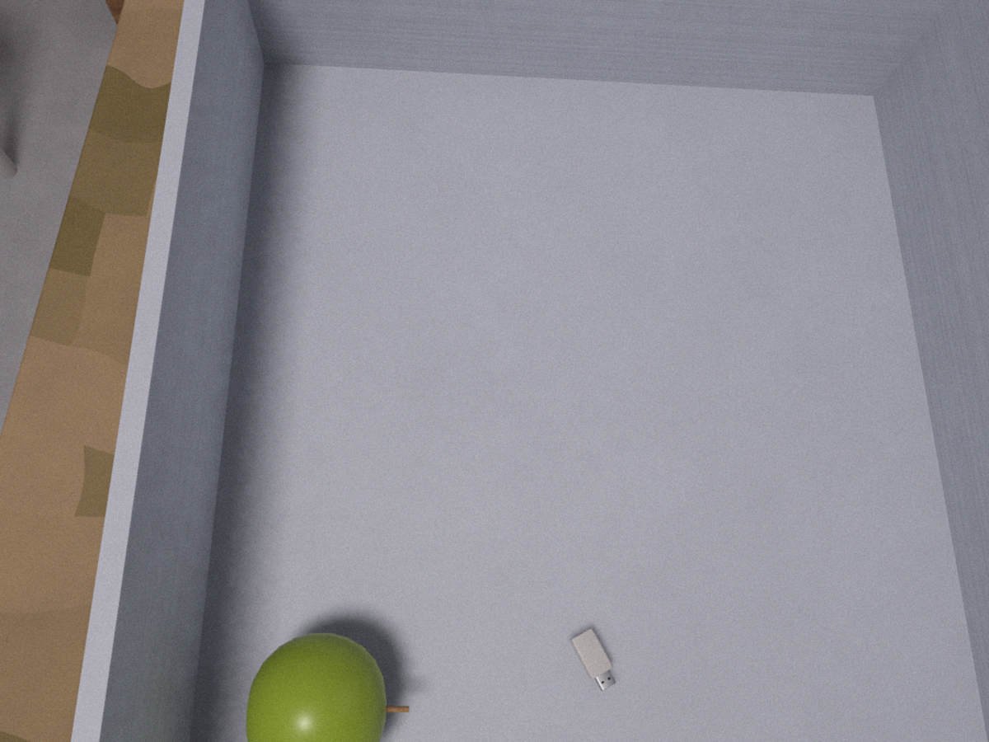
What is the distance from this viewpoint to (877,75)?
513 millimetres

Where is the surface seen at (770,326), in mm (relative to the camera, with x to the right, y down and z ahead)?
(156, -25, 472)

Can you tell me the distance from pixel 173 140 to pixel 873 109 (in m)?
0.422

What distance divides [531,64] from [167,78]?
21.8cm

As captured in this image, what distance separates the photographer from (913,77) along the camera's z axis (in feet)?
1.598

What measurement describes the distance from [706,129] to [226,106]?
283mm

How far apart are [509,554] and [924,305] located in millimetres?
273

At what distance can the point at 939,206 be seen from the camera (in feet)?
1.504

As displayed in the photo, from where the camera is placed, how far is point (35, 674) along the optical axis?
386mm

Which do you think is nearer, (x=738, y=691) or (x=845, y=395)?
(x=738, y=691)

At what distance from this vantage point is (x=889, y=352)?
47.3cm

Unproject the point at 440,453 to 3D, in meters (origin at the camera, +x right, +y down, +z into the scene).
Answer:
(-0.028, 0.043, 0.433)

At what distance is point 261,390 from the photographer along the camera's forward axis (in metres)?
0.436

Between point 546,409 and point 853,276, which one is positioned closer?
point 546,409

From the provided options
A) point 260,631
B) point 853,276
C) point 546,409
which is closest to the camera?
point 260,631

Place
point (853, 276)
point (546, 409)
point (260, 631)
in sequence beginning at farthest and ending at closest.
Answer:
point (853, 276)
point (546, 409)
point (260, 631)

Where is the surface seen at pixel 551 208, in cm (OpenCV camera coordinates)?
(3.3, -9.5, 48.6)

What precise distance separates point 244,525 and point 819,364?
32.1 cm

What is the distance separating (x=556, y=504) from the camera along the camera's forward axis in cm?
42.9

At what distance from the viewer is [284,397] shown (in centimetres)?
43.6

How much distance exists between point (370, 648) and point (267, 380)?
5.77 inches

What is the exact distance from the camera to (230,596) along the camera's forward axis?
0.401 meters

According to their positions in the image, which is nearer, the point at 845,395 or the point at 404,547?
the point at 404,547
